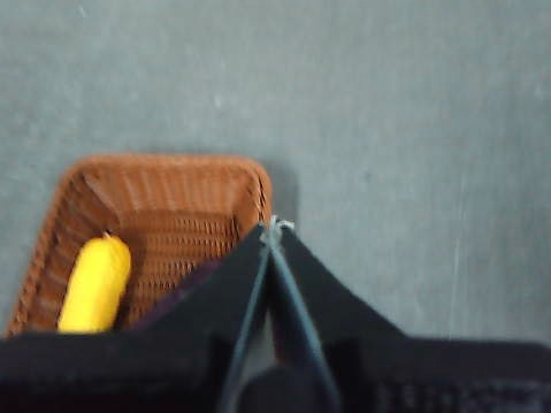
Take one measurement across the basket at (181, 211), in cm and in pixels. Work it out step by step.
Physical span ≈ 14.3 cm
Opposite edges: (131, 154), (142, 315)
Apparent span = sqrt((142 - 131)^2 + (315 - 154)^2) = 161 px
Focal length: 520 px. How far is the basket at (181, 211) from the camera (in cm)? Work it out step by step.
Distance from the camera = focal length * physical span / apparent span = 520 * 14.3 / 161 = 46.2 cm
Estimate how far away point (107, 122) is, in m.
0.591
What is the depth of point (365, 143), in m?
0.555
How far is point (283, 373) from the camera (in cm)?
10.5
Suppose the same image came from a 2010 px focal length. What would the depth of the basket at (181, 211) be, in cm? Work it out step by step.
Distance from the camera = focal length * physical span / apparent span = 2010 * 14.3 / 161 = 178.5 cm
